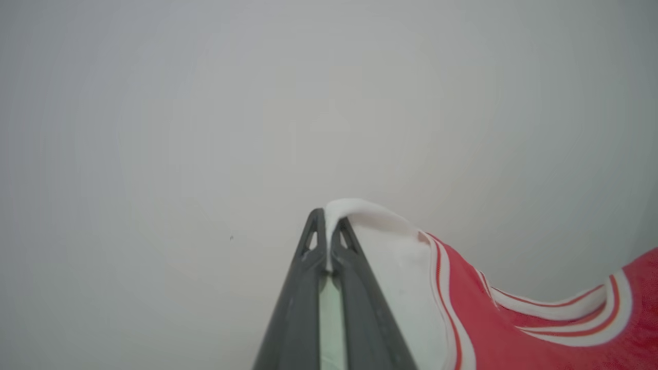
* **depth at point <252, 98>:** 38.9 centimetres
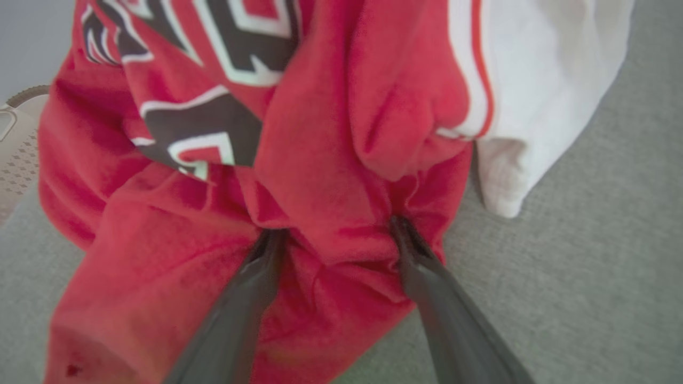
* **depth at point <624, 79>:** 12.8 centimetres
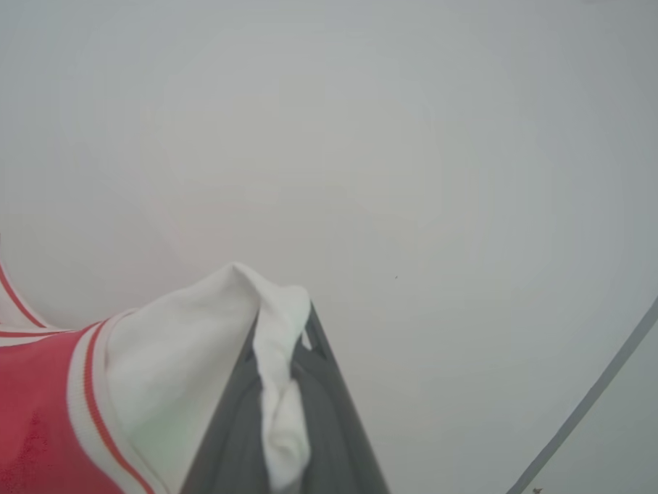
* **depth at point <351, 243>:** 40.0 centimetres
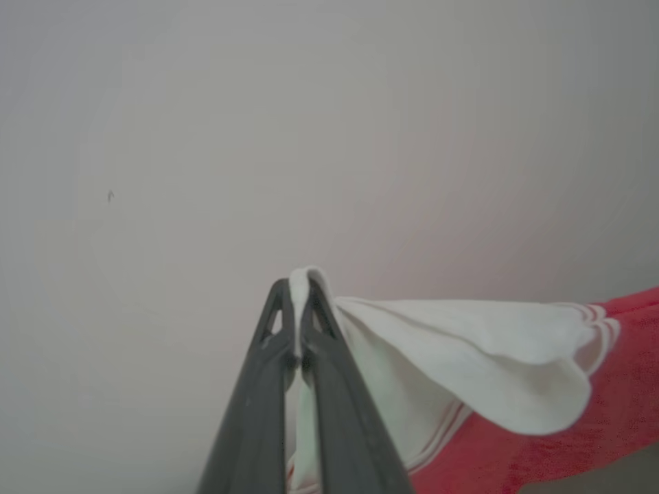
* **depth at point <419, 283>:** 37.6 centimetres
